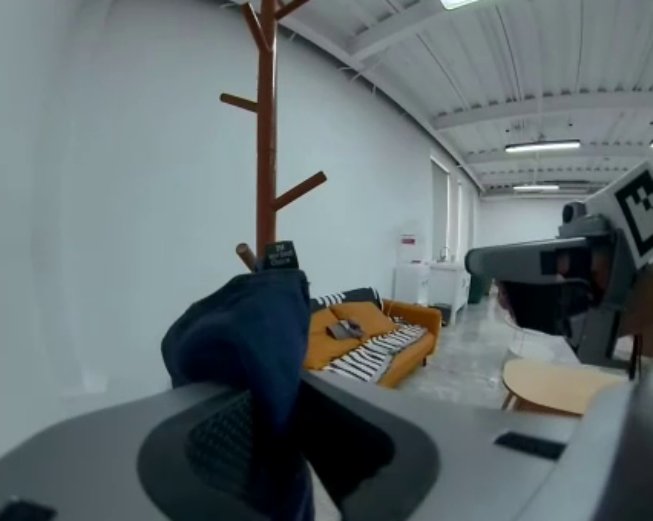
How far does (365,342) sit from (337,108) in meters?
1.824

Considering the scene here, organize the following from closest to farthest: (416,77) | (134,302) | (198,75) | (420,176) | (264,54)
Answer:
(264,54)
(134,302)
(198,75)
(416,77)
(420,176)

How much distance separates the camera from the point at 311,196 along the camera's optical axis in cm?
160.0

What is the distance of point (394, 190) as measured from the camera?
2399 mm

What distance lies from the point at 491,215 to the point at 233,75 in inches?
250.11

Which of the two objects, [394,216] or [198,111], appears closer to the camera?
[198,111]

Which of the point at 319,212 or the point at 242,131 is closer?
the point at 242,131

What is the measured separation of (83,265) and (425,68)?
3114 mm

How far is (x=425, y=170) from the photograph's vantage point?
3018 mm

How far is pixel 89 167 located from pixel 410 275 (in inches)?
102.30

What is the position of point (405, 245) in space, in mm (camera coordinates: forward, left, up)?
(2415, -823, 150)

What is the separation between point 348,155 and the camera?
6.086 ft

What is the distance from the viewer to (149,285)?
3.002 ft

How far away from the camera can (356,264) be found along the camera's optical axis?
2001 millimetres

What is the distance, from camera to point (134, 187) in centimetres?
82.0

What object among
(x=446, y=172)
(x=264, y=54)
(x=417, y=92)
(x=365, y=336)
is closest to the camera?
(x=264, y=54)

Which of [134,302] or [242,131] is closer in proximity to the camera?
[134,302]

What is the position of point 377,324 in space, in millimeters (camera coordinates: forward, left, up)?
(1673, -380, -460)

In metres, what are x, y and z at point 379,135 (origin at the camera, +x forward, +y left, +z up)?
(2.171, -0.558, 1.233)

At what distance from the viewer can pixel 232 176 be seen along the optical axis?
1190mm

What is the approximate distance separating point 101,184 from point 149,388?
42.54 inches

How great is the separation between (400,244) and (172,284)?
7.029ft

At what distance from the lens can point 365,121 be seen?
6.602 feet
